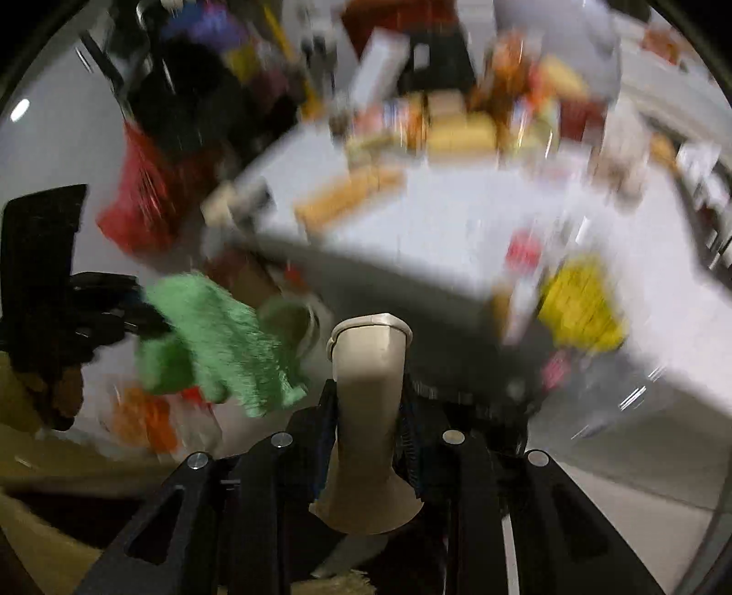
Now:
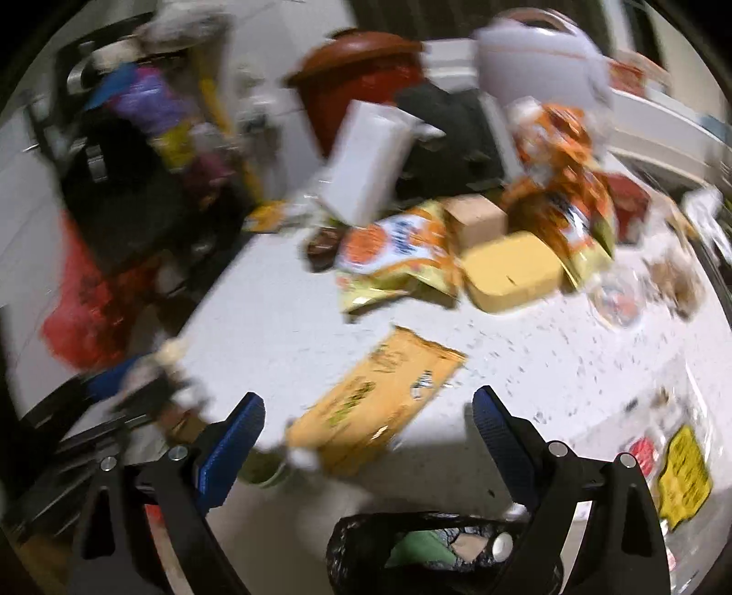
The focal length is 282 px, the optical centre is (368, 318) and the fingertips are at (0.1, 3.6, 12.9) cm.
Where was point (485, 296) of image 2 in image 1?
[437, 149]
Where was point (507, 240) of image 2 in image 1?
[465, 118]
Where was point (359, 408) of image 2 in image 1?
[333, 196]
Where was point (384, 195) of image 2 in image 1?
[387, 89]
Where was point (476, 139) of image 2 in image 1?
[456, 54]
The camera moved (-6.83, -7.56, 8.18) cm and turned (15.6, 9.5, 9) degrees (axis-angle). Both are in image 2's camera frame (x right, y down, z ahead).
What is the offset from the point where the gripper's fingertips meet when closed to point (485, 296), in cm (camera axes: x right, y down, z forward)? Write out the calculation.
In image 1: (437, 149)
Lens distortion: large, but it has little effect on this depth
Without the rotation = (437, 149) rotated by (-15.6, -9.5, -9) degrees = (366, 239)
Shift in x = 366 - 485 = -119 px
Pixels from centre = 366 - 368 = -2 px
Depth = (focal length · move right - pixels from centre · move ahead) / shift = (282 · (-6.83) - (-2) · 8.18) / (-119) = (-1926.06 - (-16.36)) / (-119) = -1909.7 / (-119) = 16.0 cm
Right of the camera ≈ 7.1 cm
Down from the camera ≈ -1.3 cm
From the fingertips = (right, down, depth) - fingertips = (7.1, -1.3, 16.0) - (0.1, 3.6, 12.9) = (7.0, -4.9, 3.1) cm
If I closed now, would that point be between the fingertips? no
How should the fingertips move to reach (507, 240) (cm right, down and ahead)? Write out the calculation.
In image 1: (465, 118)
Lens distortion: large, but it has little effect on this depth
Without the rotation = (465, 118) rotated by (-15.6, -9.5, -9) degrees = (384, 214)
Shift in x = 384 - 507 = -123 px
Pixels from centre = 384 - 368 = 16 px
Depth = (focal length · move right - pixels from centre · move ahead) / shift = (282 · (-6.83) - 16 · 8.18) / (-123) = (-1926.06 - 130.88) / (-123) = -2056.94 / (-123) = 16.7 cm
Right of the camera ≈ 9.3 cm
Down from the camera ≈ -5.2 cm
From the fingertips = (right, down, depth) - fingertips = (9.3, -5.2, 16.7) - (0.1, 3.6, 12.9) = (9.2, -8.8, 3.8) cm
If I closed now, would that point be between the fingertips? no
